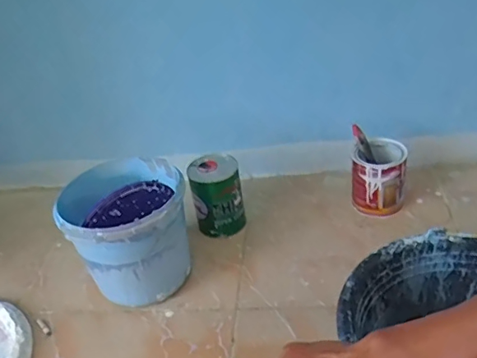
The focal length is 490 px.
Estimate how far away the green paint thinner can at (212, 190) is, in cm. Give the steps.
Edge pixels: (211, 153), (223, 236)
Physical size ≈ 16.7 cm
Apparent size = √((223 - 211)² + (236 - 153)²) = 84 px
Depth = focal length · physical size / apparent size = 490 · 16.7 / 84 = 97.4 cm
